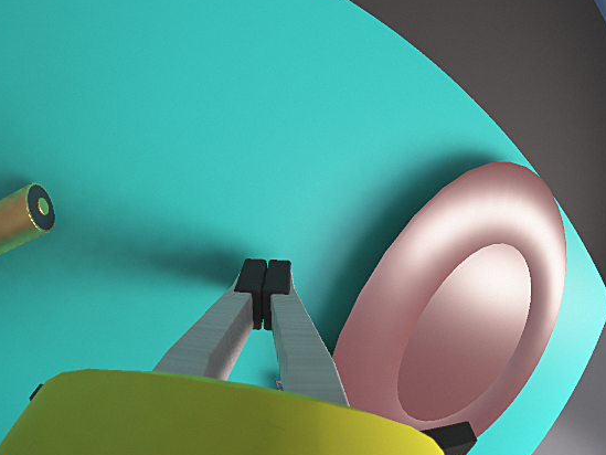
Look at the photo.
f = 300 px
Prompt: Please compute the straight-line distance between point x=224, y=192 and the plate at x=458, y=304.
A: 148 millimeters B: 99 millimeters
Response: A

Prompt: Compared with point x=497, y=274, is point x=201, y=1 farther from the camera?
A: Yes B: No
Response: B

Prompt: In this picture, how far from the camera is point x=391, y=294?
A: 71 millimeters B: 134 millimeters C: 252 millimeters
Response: B

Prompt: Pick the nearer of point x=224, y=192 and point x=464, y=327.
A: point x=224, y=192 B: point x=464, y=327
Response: A

